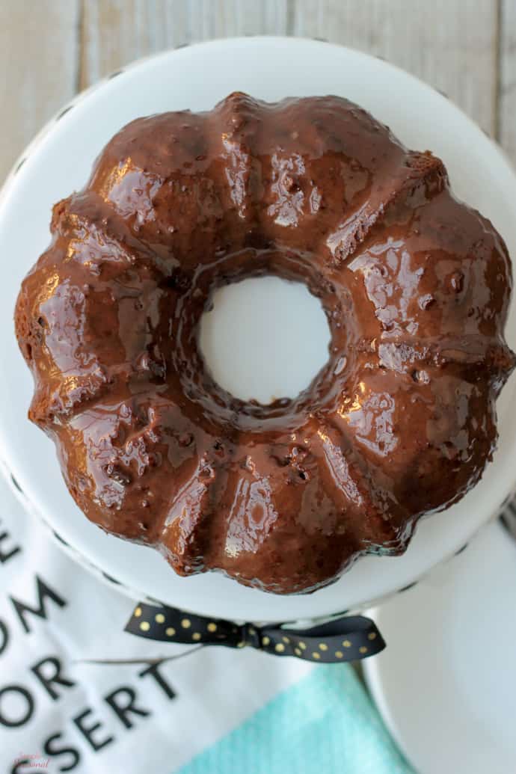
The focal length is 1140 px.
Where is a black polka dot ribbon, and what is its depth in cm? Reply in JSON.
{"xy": [260, 637], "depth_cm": 59.2}
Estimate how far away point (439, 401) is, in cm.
49.9
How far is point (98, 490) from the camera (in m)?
0.507
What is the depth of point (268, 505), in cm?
50.2
